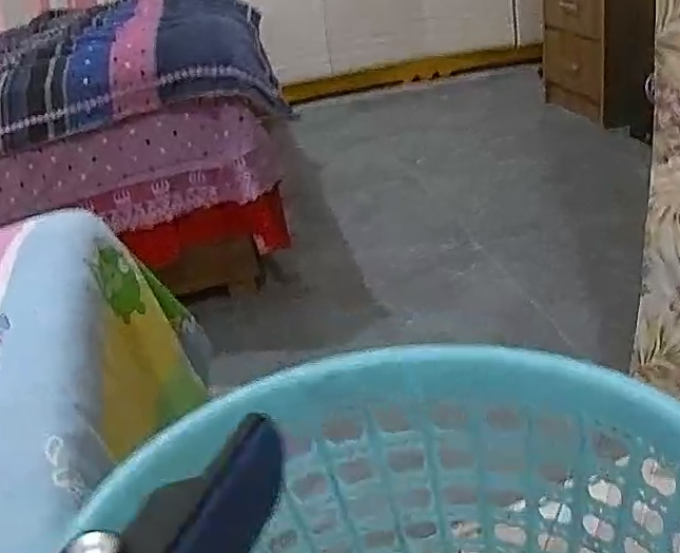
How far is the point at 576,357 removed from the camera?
3.274 feet

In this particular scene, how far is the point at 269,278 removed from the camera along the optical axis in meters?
1.38

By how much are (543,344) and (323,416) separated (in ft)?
2.76

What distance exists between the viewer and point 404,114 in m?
2.23

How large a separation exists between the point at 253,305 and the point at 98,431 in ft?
3.18

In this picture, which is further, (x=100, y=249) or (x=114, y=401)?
(x=100, y=249)

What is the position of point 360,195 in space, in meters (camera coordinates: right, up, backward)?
(0.050, 0.208, -1.681)

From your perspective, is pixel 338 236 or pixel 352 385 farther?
pixel 338 236

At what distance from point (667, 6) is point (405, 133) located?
5.143 ft

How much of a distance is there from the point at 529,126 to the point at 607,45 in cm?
36.3

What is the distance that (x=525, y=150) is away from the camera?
1776 millimetres

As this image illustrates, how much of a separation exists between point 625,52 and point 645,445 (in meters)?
1.81

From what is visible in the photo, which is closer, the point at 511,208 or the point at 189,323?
the point at 189,323

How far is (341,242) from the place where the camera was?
1477 millimetres

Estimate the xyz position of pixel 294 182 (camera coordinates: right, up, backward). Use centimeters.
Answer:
(-13.2, 26.2, -182.5)

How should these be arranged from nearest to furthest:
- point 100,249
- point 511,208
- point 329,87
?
point 100,249
point 511,208
point 329,87

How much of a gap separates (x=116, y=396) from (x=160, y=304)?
21.1 centimetres

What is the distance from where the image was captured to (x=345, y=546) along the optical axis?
0.30 metres

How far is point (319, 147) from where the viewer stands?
80.67 inches

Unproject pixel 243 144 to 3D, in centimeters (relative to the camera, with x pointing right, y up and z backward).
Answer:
(-17.1, 22.0, -108.8)

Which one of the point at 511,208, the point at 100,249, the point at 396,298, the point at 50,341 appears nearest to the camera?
the point at 50,341

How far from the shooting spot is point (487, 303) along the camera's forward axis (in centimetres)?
117.6

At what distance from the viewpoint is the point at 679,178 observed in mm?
566
